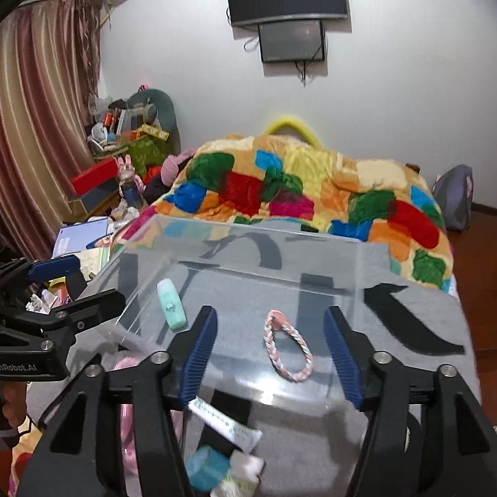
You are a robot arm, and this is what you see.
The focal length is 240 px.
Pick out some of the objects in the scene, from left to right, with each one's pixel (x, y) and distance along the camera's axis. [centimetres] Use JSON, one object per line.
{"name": "red box", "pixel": [102, 171], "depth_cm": 95.0}
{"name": "colorful patchwork blanket", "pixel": [233, 179], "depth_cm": 69.1}
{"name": "clear plastic bin", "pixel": [244, 272], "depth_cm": 29.8}
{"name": "white tube", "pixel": [246, 439], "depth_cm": 14.8}
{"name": "gray backpack", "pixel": [453, 191], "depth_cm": 116.5}

